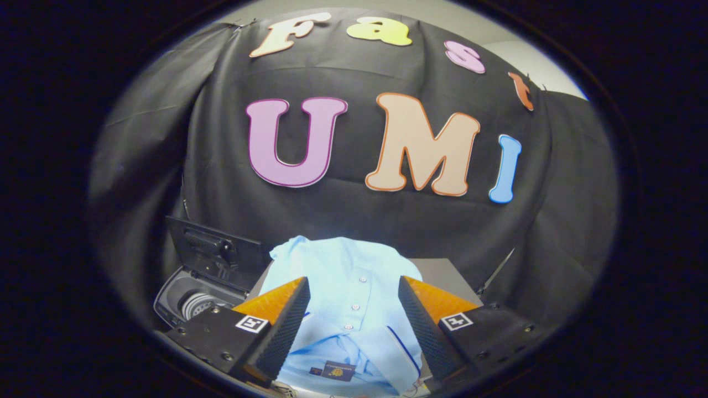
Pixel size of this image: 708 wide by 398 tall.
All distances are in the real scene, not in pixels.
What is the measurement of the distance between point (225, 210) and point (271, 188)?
223 millimetres

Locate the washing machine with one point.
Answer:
(188, 298)

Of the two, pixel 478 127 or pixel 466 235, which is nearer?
pixel 478 127

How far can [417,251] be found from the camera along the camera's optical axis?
56.6 cm

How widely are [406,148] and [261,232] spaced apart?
0.54 meters

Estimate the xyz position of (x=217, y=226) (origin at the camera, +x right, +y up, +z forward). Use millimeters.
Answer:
(-538, -88, 531)

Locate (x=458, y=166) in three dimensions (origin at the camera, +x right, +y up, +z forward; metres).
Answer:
(0.291, 0.132, 0.460)

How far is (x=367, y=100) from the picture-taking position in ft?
1.27

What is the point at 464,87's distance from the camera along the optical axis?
368mm

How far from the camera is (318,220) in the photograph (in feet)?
1.72

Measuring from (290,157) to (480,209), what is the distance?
2.074 feet

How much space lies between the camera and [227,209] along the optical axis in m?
0.51

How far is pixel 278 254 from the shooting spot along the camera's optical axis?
0.26 metres

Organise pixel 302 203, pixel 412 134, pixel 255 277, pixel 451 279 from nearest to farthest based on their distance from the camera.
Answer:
pixel 451 279, pixel 255 277, pixel 412 134, pixel 302 203

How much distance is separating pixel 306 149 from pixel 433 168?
346mm

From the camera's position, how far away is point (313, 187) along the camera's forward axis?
1.589 feet

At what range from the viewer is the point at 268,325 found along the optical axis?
0.202 ft

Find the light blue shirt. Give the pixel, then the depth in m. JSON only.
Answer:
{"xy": [345, 287], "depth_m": 0.213}

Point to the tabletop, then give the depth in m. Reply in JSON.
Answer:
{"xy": [442, 276], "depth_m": 0.301}

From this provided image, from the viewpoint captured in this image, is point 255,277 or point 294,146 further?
point 294,146
